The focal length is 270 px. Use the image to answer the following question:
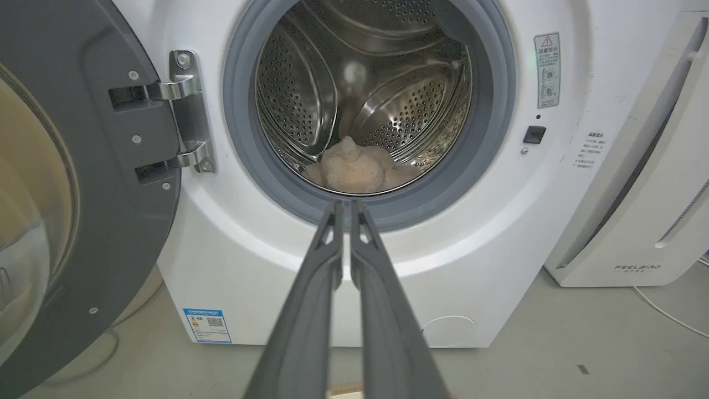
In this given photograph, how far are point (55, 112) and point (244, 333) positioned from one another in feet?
1.492

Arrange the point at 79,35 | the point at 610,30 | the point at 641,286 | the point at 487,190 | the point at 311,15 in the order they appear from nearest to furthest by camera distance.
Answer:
the point at 79,35
the point at 610,30
the point at 487,190
the point at 311,15
the point at 641,286

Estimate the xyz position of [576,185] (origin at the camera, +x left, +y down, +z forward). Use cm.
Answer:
(-30.3, -0.9, 35.5)

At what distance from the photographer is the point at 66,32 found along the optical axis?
191 millimetres

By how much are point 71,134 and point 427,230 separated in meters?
0.413

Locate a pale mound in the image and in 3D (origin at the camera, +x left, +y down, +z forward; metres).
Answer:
(354,168), at (-0.008, -0.046, 0.535)

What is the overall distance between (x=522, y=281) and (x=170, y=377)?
661 mm

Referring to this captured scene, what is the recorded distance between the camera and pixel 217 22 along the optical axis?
271mm

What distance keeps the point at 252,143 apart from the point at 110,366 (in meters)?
0.553

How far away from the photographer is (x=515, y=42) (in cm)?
28.4

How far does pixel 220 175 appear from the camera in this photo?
14.16 inches

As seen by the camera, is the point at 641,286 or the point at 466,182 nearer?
the point at 466,182

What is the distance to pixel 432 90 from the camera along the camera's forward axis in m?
0.686

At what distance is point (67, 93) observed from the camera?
0.204 meters

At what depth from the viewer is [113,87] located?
226mm

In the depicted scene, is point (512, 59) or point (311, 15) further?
point (311, 15)

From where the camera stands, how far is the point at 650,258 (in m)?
0.673

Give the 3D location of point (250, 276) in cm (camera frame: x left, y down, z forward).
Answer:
(15.8, 13.2, 42.8)
